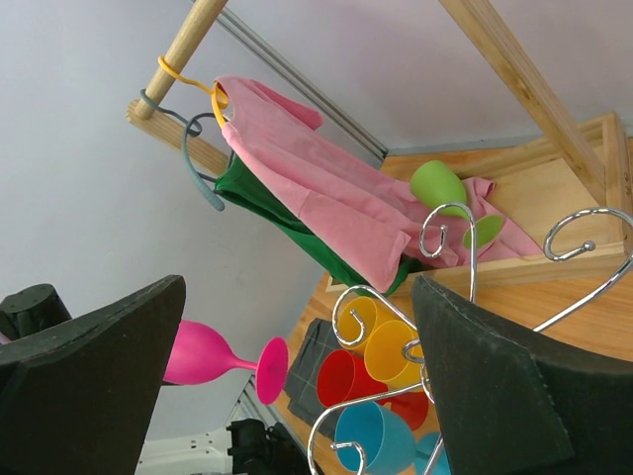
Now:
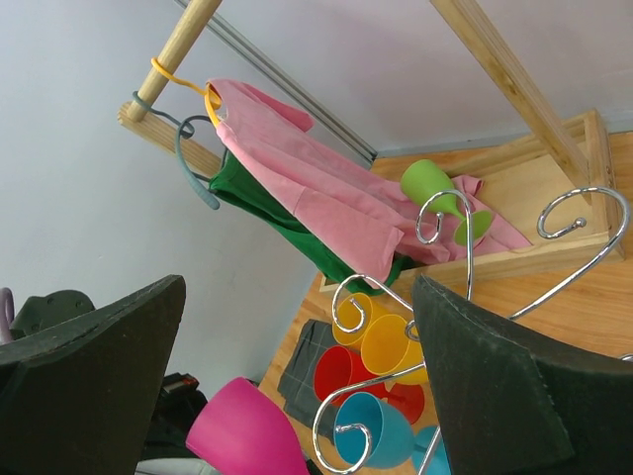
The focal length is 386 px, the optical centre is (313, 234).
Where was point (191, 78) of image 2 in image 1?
[198, 77]
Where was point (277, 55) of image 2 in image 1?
[287, 51]
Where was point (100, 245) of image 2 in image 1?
[108, 241]
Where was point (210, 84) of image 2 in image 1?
[217, 83]
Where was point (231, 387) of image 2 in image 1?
moved
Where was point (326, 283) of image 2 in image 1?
[333, 283]
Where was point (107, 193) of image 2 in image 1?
[116, 189]
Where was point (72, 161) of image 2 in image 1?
[82, 157]
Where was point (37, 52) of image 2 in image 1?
[47, 48]
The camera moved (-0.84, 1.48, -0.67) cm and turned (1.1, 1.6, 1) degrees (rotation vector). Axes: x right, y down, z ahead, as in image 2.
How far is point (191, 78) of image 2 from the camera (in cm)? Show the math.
Match in image 1: (198, 77)
Lens distortion: small
Corrected for the turn = (198, 77) rotated by (-1.1, -1.6, -1) degrees = (184, 86)
Shift in y = 86 - 78 = 8 px, too small to triangulate
Depth ≈ 89.3 cm
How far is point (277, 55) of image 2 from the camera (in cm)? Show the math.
Match in image 1: (287, 51)
Lens distortion: small
Corrected for the turn = (287, 51) rotated by (-1.1, -1.6, -1) degrees = (273, 60)
Shift in y = 60 - 55 = 5 px, too small to triangulate
Depth ≈ 92.7 cm
